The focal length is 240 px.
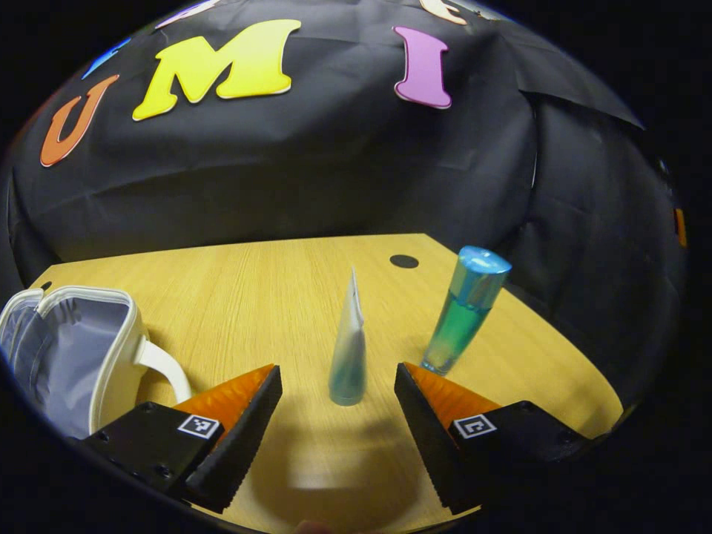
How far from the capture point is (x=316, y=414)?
15.1 cm

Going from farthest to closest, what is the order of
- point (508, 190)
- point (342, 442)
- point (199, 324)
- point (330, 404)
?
point (508, 190), point (199, 324), point (330, 404), point (342, 442)

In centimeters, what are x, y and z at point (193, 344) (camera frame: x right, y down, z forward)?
(-17.5, 9.6, 19.7)

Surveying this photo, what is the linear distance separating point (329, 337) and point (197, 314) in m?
0.173

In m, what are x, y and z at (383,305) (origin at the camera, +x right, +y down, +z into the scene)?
(0.036, 0.056, 0.295)

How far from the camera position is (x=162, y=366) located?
0.413 feet

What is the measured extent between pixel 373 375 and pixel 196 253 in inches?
16.45

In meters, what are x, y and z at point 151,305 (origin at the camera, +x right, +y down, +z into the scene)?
(-0.292, 0.062, 0.238)

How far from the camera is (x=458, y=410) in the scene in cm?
7.8

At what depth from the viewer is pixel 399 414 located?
155 mm

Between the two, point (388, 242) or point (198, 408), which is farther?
point (388, 242)

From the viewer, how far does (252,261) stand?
38.3 centimetres

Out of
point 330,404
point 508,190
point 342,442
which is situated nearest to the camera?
point 342,442

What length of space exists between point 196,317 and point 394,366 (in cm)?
24.1

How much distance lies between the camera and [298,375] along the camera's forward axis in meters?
0.188

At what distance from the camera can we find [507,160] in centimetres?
49.3

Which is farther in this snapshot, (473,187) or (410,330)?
(473,187)

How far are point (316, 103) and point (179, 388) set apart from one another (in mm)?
501

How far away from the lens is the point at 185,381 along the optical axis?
0.406 ft

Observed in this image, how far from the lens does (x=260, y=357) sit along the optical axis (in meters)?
0.201

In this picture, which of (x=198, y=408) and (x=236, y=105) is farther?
(x=236, y=105)

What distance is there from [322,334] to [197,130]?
17.73 inches

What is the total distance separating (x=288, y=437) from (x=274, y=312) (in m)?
0.171
